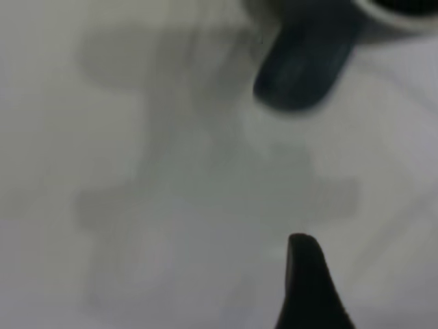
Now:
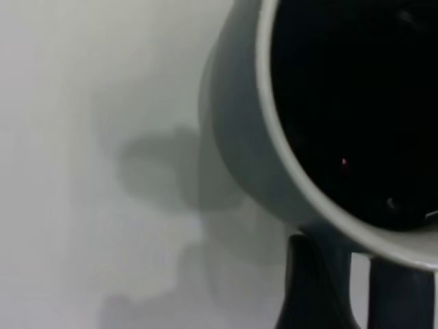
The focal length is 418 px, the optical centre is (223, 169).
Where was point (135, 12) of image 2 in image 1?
out of view
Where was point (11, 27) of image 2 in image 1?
out of view
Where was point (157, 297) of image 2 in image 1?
out of view
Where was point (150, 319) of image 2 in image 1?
out of view
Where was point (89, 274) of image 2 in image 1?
out of view
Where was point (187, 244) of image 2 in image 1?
out of view
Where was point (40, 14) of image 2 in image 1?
out of view
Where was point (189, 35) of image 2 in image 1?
out of view
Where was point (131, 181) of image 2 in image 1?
out of view
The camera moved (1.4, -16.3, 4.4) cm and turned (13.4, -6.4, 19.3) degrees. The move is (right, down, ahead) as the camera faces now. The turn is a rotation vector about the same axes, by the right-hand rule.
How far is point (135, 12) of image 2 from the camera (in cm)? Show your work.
In image 1: out of view, so can't triangulate
Estimated depth ≈ 17.7 cm
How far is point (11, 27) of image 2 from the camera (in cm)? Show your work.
In image 1: out of view, so can't triangulate
Estimated depth ≈ 17.6 cm
